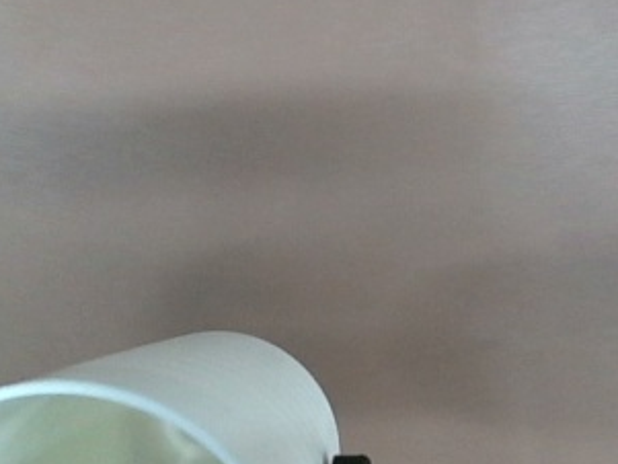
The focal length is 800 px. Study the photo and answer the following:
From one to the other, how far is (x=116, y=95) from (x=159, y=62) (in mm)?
20

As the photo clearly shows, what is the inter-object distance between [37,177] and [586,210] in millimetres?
194

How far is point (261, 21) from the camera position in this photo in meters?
0.270

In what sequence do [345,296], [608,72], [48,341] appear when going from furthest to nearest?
[48,341], [345,296], [608,72]

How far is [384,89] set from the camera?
0.265 metres

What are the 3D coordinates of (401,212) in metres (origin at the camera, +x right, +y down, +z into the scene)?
(0.032, -0.007, 0.271)

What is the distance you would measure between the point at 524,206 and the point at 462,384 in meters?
0.066

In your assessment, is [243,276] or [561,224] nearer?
[561,224]

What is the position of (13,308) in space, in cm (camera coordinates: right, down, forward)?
(-10.9, 2.8, 30.5)

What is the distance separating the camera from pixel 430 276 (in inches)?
10.71

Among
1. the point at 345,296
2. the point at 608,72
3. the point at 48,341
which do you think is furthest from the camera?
the point at 48,341

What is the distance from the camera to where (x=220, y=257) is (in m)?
0.286

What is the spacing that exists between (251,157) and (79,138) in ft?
0.208

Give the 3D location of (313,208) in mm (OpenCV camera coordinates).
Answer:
(2, -8, 276)

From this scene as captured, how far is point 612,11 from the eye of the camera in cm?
24.7

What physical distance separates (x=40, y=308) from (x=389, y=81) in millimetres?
153

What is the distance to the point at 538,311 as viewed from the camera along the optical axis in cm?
26.6

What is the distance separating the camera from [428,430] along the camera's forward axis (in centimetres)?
28.0

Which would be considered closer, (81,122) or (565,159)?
(565,159)

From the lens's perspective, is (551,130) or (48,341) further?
(48,341)

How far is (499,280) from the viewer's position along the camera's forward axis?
267mm

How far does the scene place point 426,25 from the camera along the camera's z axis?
25.9cm

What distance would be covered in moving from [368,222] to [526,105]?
0.066 metres
